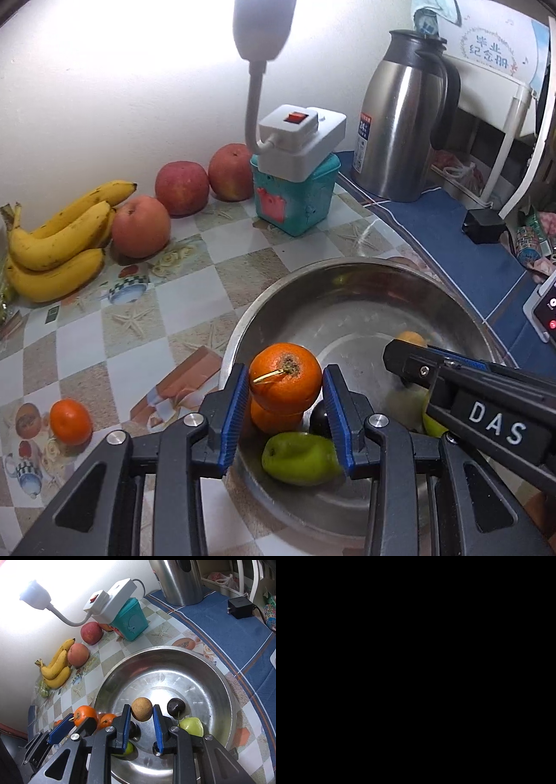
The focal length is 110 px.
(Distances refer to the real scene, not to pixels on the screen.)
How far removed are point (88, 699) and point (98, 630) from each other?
0.212m

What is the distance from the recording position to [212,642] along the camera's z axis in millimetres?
182

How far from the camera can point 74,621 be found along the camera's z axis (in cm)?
35.3

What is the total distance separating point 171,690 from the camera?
0.181 meters

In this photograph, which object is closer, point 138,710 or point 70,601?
point 138,710

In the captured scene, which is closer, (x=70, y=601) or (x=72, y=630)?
(x=70, y=601)

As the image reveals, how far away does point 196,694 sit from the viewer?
0.520 ft

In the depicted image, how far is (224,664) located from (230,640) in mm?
63

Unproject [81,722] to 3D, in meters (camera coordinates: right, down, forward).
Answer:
(-0.065, 0.056, 0.110)

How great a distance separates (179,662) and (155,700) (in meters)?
0.074

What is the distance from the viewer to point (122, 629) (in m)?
0.241

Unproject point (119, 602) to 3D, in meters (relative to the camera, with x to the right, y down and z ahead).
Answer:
(-0.037, -0.138, 0.193)

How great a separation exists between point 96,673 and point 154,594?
0.346 meters

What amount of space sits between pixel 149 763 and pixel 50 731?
0.155 meters

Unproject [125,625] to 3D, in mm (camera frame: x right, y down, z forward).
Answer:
(-27, -101, 234)

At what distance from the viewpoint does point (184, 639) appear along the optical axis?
0.695 feet

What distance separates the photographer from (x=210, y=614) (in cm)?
21.1

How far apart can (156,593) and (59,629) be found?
0.398 metres

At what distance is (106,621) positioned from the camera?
20.0 cm

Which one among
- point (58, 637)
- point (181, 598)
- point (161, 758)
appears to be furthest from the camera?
point (58, 637)

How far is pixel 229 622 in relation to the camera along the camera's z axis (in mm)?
178

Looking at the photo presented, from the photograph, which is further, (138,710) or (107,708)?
(107,708)

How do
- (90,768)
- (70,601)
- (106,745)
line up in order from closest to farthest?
(90,768) < (106,745) < (70,601)
